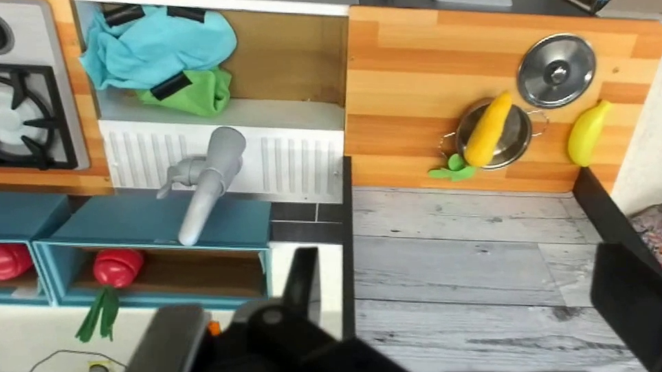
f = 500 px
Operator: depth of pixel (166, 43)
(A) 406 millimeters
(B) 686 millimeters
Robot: B
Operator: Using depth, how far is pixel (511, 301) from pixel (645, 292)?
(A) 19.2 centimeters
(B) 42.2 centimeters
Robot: B
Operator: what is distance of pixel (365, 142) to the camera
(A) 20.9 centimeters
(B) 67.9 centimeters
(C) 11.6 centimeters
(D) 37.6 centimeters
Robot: B
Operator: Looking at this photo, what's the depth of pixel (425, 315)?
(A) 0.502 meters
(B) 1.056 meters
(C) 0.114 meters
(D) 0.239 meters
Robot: A
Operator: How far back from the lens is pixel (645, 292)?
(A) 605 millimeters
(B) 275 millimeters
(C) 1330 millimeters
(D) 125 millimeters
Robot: D
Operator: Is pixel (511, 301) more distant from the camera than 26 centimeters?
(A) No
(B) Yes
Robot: B
